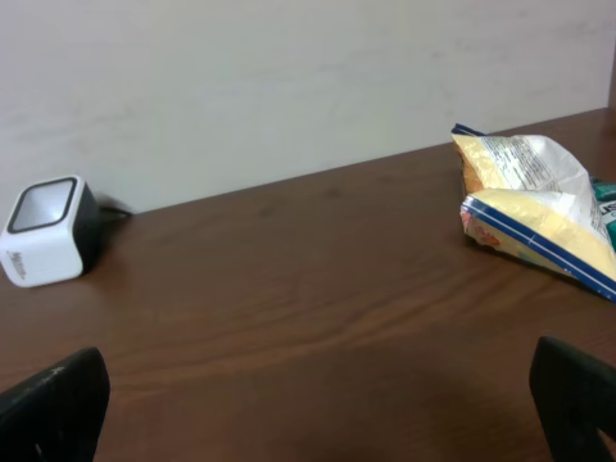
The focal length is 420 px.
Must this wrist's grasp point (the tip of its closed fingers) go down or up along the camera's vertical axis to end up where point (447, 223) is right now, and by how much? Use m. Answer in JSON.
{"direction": "up", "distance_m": 0.042}

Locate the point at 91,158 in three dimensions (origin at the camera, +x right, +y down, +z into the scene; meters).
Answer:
(-0.289, -0.097, 0.556)

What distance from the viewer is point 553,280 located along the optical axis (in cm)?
33.7

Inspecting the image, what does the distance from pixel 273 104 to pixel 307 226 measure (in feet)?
0.603

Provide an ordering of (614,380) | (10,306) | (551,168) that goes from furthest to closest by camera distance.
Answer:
(10,306), (551,168), (614,380)

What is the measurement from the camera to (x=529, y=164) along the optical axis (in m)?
0.380

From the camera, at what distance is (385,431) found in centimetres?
25.6

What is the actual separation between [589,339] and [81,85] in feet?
1.920

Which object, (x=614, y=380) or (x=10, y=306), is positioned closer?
(x=614, y=380)

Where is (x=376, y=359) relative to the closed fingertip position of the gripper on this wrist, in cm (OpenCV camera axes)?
(5.0, 6.0, 20.9)

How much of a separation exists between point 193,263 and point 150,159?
19.2 cm

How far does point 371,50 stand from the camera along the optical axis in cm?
53.9

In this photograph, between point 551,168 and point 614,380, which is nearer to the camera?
point 614,380

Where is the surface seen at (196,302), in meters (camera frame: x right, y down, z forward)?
(-0.107, 0.069, 0.402)

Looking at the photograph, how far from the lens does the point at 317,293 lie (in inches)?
14.96

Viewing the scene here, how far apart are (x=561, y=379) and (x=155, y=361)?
0.325 m

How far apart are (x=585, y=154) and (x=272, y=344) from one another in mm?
448

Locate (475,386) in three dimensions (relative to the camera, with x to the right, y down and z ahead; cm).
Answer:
(10.9, 10.2, 27.0)

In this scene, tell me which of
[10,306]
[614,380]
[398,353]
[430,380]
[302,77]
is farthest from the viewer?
[302,77]

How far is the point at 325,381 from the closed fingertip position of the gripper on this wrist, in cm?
21.5

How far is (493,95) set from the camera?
0.590 metres

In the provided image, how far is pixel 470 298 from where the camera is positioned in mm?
339

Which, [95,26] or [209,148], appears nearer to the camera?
[95,26]

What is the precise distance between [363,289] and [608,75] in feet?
1.733

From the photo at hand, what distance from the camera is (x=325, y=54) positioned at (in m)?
0.534

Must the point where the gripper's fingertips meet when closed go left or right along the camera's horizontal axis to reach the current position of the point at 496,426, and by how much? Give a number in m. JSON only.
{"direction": "right", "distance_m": 0.111}

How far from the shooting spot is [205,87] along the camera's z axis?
534mm
